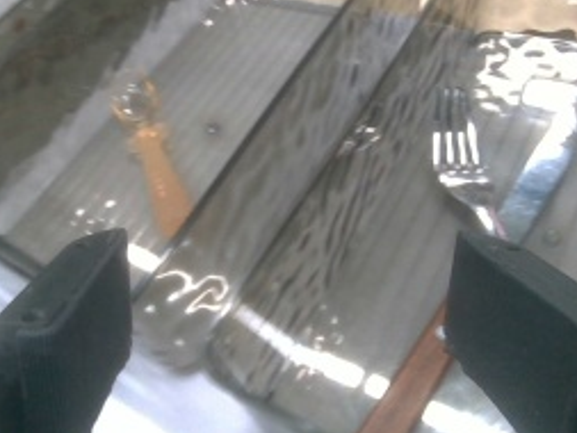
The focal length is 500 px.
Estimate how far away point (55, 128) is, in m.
0.291
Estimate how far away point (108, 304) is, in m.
0.083
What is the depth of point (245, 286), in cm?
14.8
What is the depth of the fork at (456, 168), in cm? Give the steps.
Real span ≈ 2.2 cm
Opposite edges: (437, 174), (481, 161)
Span in pixels = √((481 - 437)² + (174 - 161)²) = 46 px
Depth = focal length · real span / span in pixels = 500 · 2.2 / 46 = 23.9 cm
